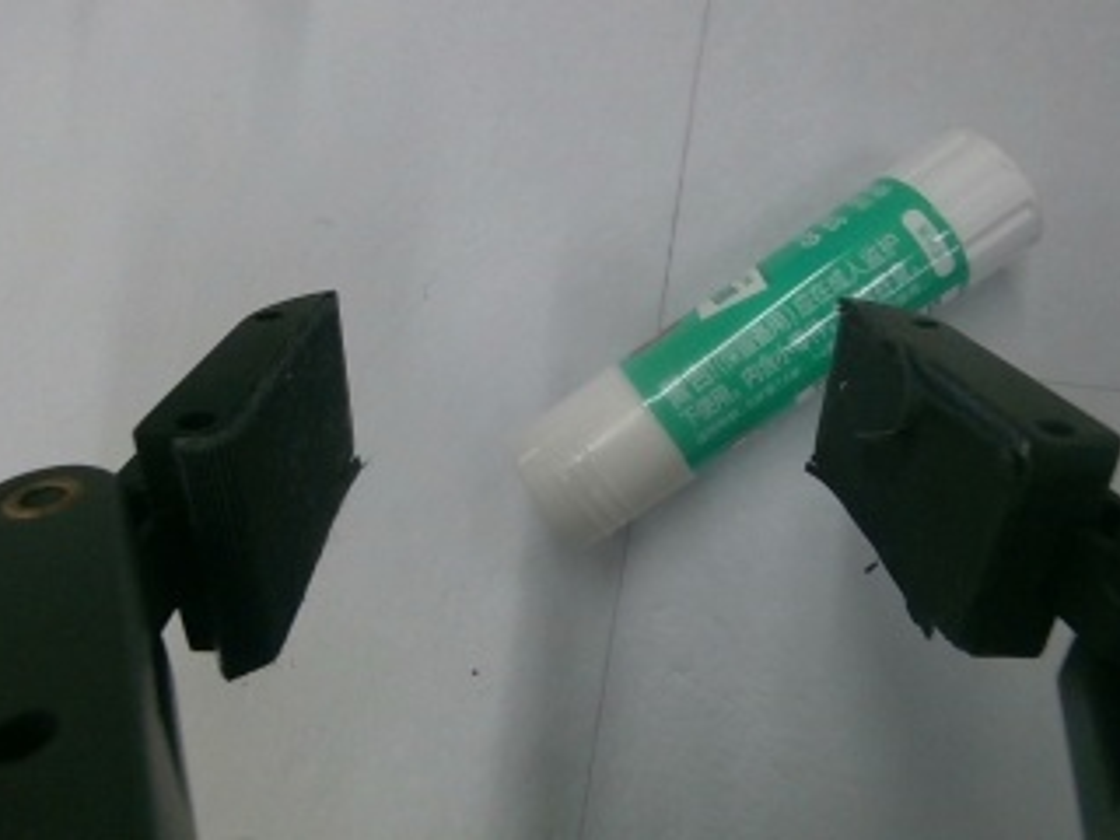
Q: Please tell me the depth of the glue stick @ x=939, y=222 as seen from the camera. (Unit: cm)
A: 12.3 centimeters
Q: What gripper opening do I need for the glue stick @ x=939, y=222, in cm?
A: 2.3 centimeters
